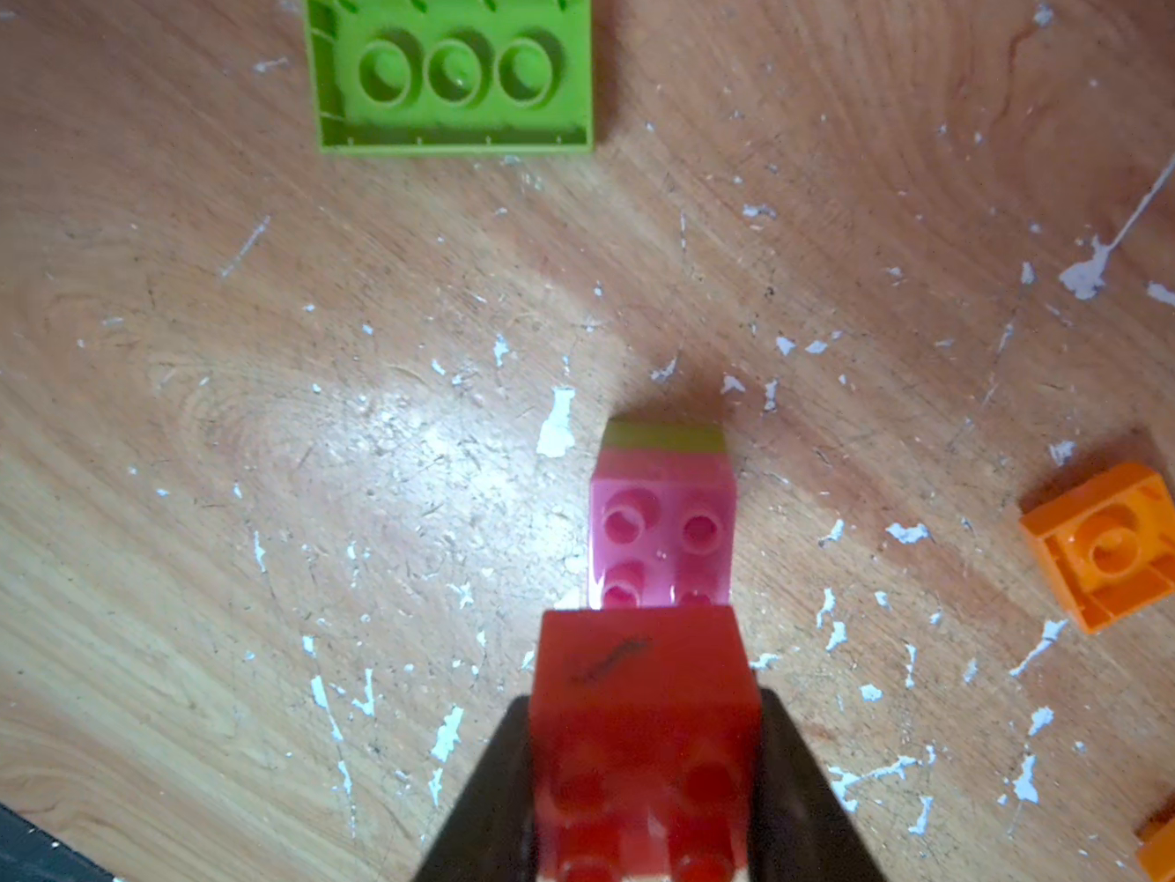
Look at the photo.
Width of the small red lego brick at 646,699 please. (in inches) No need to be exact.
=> 1 in
